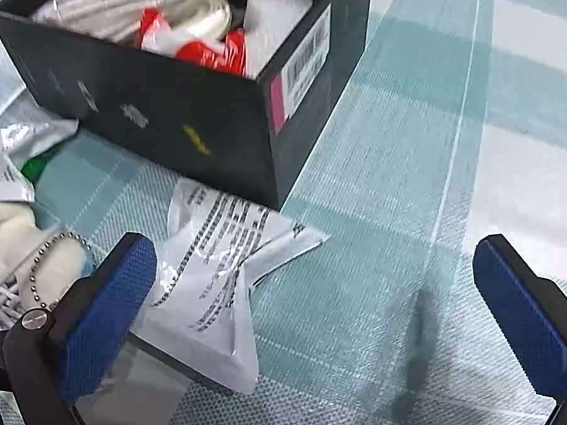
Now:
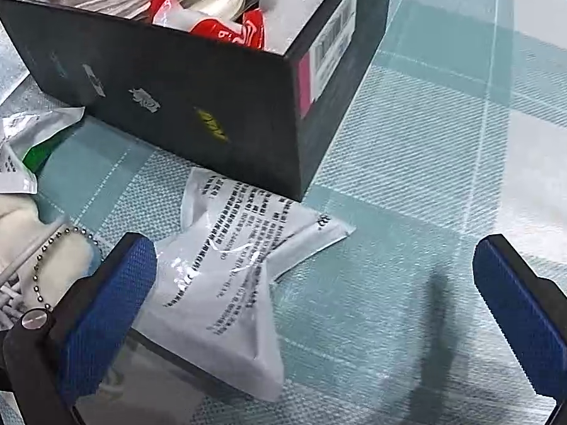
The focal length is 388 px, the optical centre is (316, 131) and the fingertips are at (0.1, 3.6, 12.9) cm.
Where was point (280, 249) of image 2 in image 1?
[257, 255]
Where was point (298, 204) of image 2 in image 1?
[276, 213]
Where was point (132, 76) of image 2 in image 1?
[123, 93]
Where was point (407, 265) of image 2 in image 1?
[378, 271]
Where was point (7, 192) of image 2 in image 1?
[6, 199]
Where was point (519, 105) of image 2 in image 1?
[493, 119]
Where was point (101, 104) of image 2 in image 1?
[94, 118]
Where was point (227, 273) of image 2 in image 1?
[209, 277]
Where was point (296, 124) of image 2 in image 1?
[270, 141]
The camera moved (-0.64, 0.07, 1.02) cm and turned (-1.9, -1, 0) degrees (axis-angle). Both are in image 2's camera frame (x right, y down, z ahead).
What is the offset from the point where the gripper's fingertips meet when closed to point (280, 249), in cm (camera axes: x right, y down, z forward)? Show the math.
Same point in image 1: (257, 255)
Lens distortion: small
With the camera's turn undone = (257, 255) rotated by (1.9, 1, 0) degrees = (264, 241)
Disparity in x = 264 - 280 = -16 px
Pixels from centre = 264 - 316 = -52 px
Depth = (focal length * move right - pixels from centre * move ahead) / disparity = (388 * (-0.64) - (-52) * 1.02) / (-16) = (-248.32 - (-53.04)) / (-16) = -195.28 / (-16) = 12.2 cm
Right of the camera ~ -1.1 cm
Down from the camera ~ 3.9 cm
From the fingertips = (right, down, depth) - fingertips = (-1.1, 3.9, 12.2) - (0.1, 3.6, 12.9) = (-1.2, 0.3, -0.7) cm
Between the fingers? yes
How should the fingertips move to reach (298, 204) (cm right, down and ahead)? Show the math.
Same point in image 1: (276, 213)
Lens distortion: small
With the camera's turn undone = (276, 213) rotated by (1.9, 1, 0) degrees = (283, 200)
Disparity in x = 283 - 298 = -15 px
Pixels from centre = 283 - 316 = -33 px
Depth = (focal length * move right - pixels from centre * move ahead) / disparity = (388 * (-0.64) - (-33) * 1.02) / (-15) = (-248.32 - (-33.66)) / (-15) = -214.66 / (-15) = 14.3 cm
Right of the camera = (x - centre x) * depth / focal length = (298 - 316) * 14.3 / 388 = -0.7 cm
Down from the camera = (y - centre y) * depth / focal length = (204 - 131) * 14.3 / 388 = 2.7 cm
From the fingertips = (right, down, depth) - fingertips = (-0.7, 2.7, 14.3) - (0.1, 3.6, 12.9) = (-0.8, -0.9, 1.4) cm
Between the fingers? no
